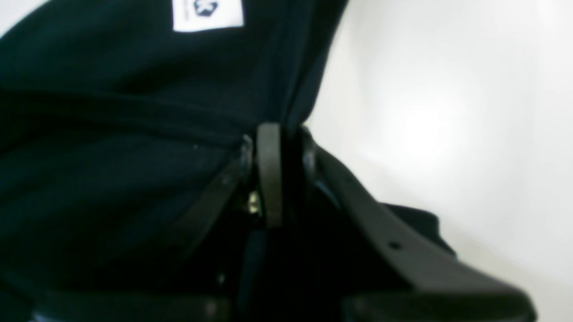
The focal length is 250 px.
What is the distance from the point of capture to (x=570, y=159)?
0.129m
